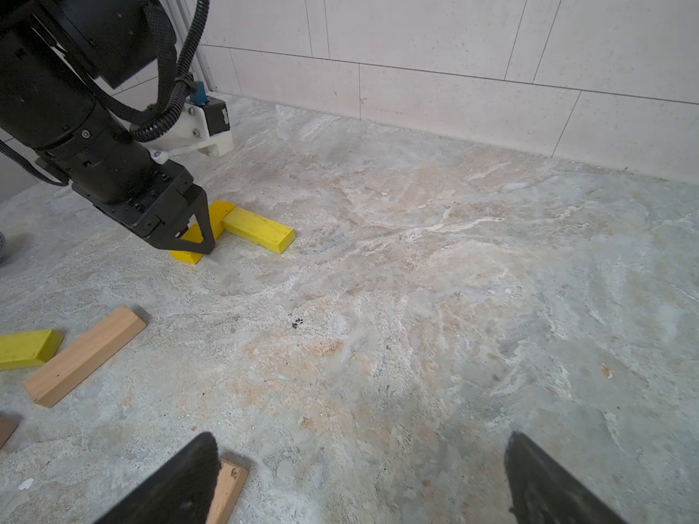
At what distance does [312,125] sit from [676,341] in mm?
549

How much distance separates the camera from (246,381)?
246 millimetres

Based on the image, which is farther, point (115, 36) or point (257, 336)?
point (257, 336)

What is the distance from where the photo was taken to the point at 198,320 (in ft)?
0.955

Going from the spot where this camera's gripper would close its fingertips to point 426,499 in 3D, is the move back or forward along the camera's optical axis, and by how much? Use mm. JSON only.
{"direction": "forward", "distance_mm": 91}

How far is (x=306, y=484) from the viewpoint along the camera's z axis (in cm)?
19.5

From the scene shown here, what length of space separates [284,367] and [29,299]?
311 millimetres

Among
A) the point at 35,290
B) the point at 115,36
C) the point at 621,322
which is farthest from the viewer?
the point at 35,290

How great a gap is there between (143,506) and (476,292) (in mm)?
280

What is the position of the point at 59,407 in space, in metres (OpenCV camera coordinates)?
(-0.244, 0.114, 0.246)

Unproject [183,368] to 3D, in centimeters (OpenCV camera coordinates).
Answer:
(-14.7, 8.8, 25.9)

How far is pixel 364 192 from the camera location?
40.3 cm

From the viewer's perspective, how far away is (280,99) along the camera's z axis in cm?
63.2

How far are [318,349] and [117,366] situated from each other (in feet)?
0.600

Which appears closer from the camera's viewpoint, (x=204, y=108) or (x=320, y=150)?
(x=204, y=108)

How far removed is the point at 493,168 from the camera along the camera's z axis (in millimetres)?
418

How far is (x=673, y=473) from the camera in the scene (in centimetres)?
18.1

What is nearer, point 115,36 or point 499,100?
point 115,36

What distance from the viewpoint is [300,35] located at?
53.1 cm

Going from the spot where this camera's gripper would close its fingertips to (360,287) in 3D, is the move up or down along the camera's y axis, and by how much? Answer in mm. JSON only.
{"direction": "up", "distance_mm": 30}

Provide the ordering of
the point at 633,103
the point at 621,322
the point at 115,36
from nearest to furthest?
the point at 115,36 → the point at 621,322 → the point at 633,103

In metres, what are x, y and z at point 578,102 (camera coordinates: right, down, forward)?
(0.301, -0.195, 0.390)

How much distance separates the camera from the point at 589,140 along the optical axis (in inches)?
16.04

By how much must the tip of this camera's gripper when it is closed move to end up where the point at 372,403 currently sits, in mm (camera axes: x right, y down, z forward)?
(16, 48, 133)

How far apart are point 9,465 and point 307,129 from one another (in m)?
0.514

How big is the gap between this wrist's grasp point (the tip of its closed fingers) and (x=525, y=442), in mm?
50
